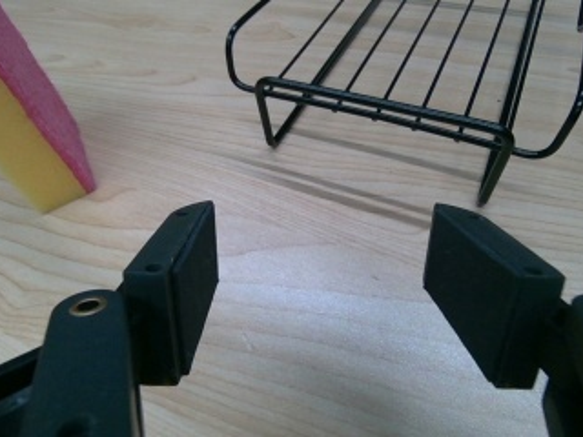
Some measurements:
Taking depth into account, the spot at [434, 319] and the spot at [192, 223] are 10cm apart.
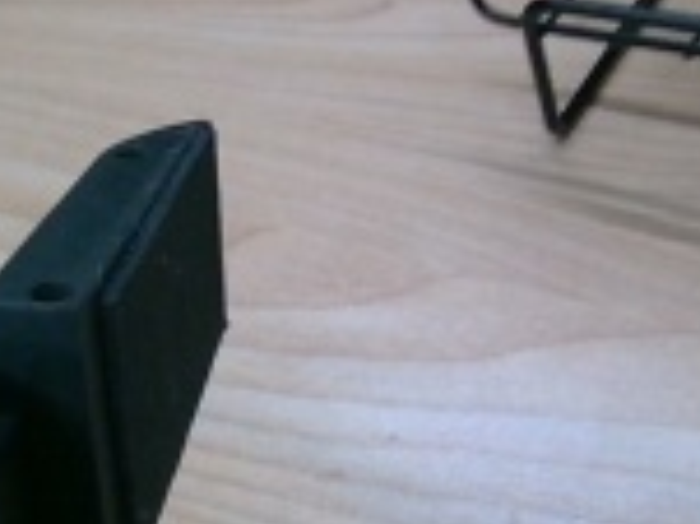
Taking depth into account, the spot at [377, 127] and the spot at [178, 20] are 11cm apart.
